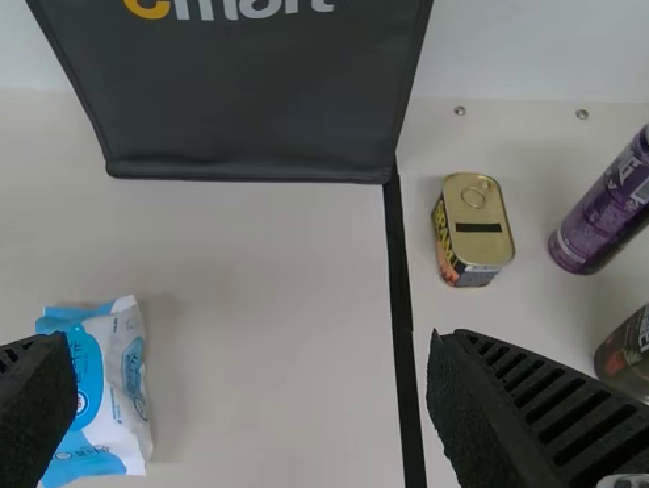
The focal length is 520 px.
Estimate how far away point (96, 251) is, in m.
0.50
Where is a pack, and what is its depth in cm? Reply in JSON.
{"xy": [116, 393], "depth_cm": 38.9}
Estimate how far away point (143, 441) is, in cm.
40.1
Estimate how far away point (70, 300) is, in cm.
47.8
